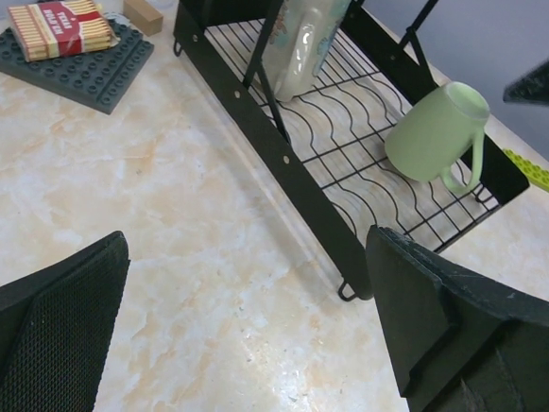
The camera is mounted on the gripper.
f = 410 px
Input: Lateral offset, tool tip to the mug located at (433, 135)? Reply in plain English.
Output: Close to 0.203 m to the right.
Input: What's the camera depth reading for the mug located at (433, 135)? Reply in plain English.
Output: 0.459 m or so.
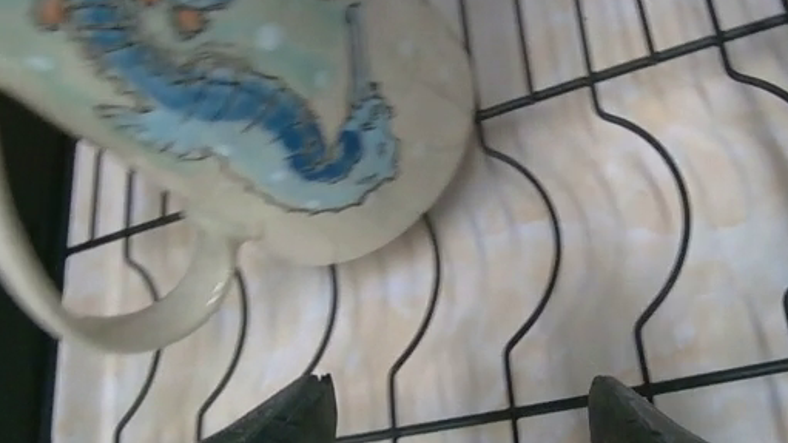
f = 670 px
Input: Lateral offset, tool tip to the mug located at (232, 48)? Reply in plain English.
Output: Close to 0.044 m to the left.
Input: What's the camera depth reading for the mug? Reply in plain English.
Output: 0.132 m or so.
